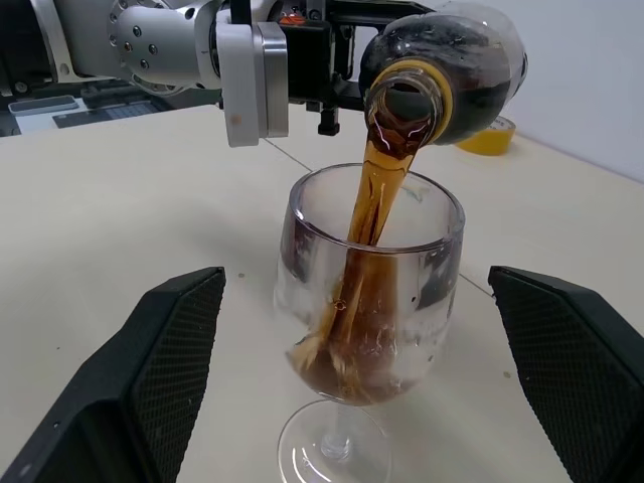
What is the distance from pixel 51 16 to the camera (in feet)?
0.723

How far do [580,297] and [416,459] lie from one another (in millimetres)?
199

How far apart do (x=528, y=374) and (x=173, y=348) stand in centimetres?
7.4

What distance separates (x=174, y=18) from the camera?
0.686 feet

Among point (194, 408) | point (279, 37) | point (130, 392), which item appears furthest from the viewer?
point (279, 37)

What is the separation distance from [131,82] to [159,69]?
3.0cm

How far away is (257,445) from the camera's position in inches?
9.14

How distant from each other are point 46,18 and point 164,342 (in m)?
0.243

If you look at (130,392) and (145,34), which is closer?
(130,392)

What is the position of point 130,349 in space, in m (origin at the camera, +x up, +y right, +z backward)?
(-0.018, -0.029, -0.063)

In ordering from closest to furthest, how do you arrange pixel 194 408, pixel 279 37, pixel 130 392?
1. pixel 130 392
2. pixel 194 408
3. pixel 279 37

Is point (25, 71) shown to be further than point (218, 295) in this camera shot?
Yes

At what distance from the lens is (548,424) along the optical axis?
0.077 metres

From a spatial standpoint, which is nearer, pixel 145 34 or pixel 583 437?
pixel 583 437

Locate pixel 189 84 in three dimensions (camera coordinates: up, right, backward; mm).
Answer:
(92, -73, -232)

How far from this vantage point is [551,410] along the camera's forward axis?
0.252 ft

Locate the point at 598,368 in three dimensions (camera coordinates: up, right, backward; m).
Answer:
(-0.021, 0.047, -0.065)

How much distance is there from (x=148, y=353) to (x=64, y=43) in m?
0.245

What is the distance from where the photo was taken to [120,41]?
22.2 cm

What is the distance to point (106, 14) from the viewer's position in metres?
0.221

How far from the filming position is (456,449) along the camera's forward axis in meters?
0.238

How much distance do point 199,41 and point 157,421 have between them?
0.202 m

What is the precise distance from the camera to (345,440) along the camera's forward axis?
239 millimetres
